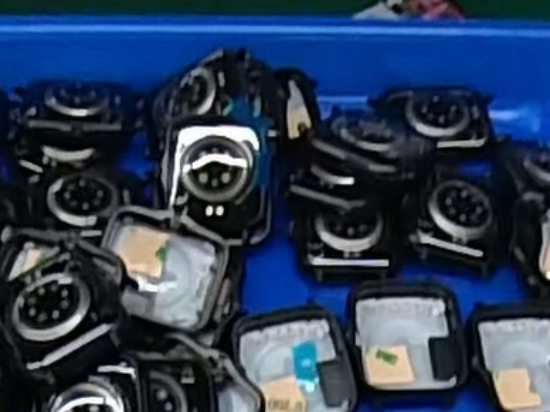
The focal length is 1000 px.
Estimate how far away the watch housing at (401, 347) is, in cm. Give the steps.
Opposite edges: (350, 338), (465, 339)
Physical size ≈ 3.8 cm
Size in pixels = √((465 - 350)² + (339 - 338)²) = 115 px
Distance from the camera = focal length · physical size / size in pixels = 1000 · 3.8 / 115 = 33.0 cm
